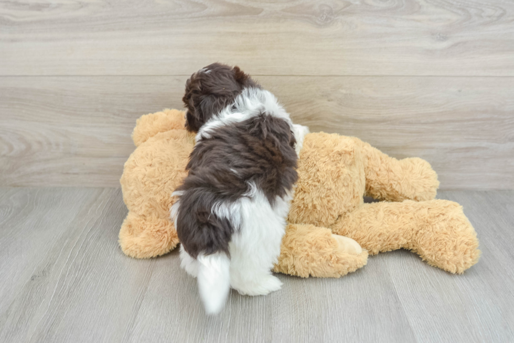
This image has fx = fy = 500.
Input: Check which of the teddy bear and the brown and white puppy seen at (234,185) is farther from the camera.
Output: the teddy bear
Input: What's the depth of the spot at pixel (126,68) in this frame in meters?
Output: around 0.81 m
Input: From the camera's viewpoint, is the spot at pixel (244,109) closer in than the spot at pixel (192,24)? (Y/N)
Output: Y
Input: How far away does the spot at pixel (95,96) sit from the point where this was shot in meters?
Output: around 0.84 m
